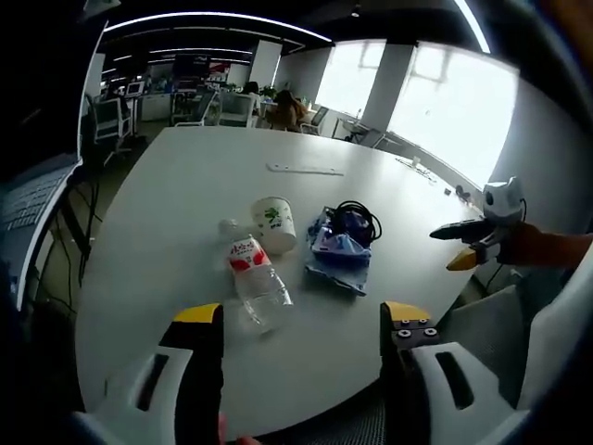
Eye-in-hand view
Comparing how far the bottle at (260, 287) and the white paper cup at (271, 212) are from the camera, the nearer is the bottle.
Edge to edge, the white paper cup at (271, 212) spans 2 inches.
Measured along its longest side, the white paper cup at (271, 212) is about 4 inches.
